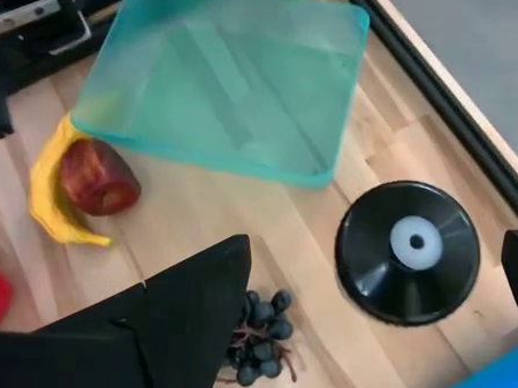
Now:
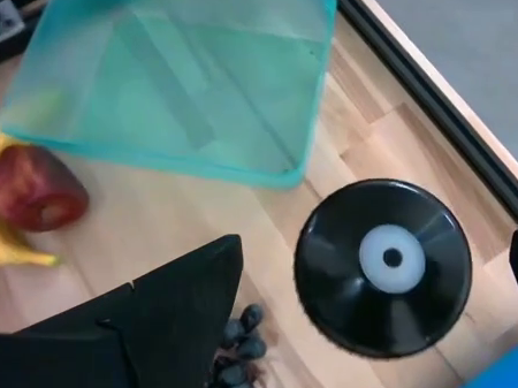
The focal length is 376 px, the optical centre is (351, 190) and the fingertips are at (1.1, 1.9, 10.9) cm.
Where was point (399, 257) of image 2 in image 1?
[422, 241]
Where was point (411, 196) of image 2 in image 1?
[433, 195]
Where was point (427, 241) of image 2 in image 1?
[446, 234]
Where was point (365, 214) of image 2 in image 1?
[394, 207]
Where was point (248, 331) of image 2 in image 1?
[277, 313]
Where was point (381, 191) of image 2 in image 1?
[407, 189]
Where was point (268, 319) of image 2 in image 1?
[295, 304]
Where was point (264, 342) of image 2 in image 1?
[291, 324]
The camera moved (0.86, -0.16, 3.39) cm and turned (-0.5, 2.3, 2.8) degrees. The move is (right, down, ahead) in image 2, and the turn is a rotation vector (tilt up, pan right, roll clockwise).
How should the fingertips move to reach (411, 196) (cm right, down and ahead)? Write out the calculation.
Match in image 1: (433, 195)
Lens distortion: small
Without the rotation = (433, 195) rotated by (0.5, -2.3, -2.8) degrees = (417, 188)
Shift in y = 188 - 196 = -8 px, too small to triangulate
Depth ≈ 13.5 cm
Right of the camera = (x - centre x) * depth / focal length = (411 - 351) * 13.5 / 376 = 2.2 cm
Down from the camera = (y - centre y) * depth / focal length = (196 - 190) * 13.5 / 376 = 0.2 cm
Offset = (right, down, depth) - fingertips = (2.2, 0.2, 13.5) - (1.1, 1.9, 10.9) = (1.1, -1.7, 2.6) cm
Between the fingers? no
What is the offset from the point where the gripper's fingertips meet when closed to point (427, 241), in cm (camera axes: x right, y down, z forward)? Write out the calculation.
Match in image 1: (446, 234)
Lens distortion: small
Without the rotation = (446, 234) rotated by (0.5, -2.3, -2.8) degrees = (432, 226)
Shift in y = 226 - 241 = -15 px
Pixels from centre = 226 - 190 = 36 px
Depth = (focal length * move down - pixels from centre * move ahead) / shift = (376 * (-0.16) - 36 * 3.39) / (-15) = (-60.16 - 122.04) / (-15) = -182.2 / (-15) = 12.1 cm
Right of the camera = (x - centre x) * depth / focal length = (427 - 351) * 12.1 / 376 = 2.4 cm
Down from the camera = (y - centre y) * depth / focal length = (241 - 190) * 12.1 / 376 = 1.6 cm
Offset = (right, down, depth) - fingertips = (2.4, 1.6, 12.1) - (1.1, 1.9, 10.9) = (1.3, -0.3, 1.2) cm
Between the fingers? maybe
